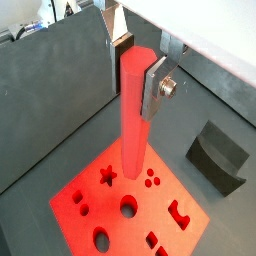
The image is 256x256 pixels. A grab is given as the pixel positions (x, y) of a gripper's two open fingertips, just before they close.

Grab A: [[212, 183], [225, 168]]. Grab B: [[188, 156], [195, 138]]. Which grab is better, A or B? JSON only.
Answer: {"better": "A", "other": "off_balance"}

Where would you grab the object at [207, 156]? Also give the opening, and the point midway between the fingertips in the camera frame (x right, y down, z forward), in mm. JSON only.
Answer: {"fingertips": [[227, 166], [238, 203]], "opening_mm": 65, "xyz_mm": [244, 94, 352]}

